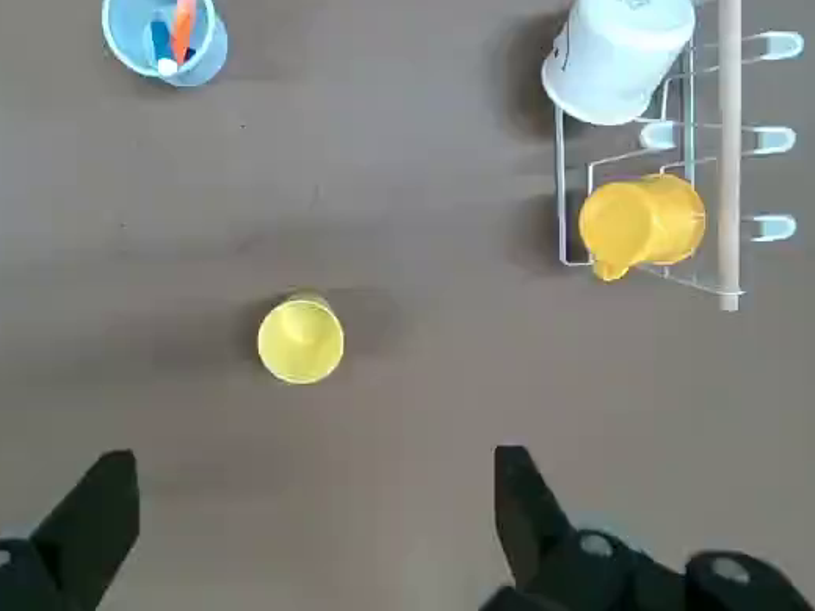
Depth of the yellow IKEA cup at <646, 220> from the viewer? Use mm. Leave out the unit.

453

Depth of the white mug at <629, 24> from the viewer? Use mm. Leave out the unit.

436

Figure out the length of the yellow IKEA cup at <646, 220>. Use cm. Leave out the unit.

9.8

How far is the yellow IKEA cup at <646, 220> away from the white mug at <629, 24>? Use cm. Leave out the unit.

14.4

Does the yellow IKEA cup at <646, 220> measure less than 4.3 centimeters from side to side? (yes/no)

no

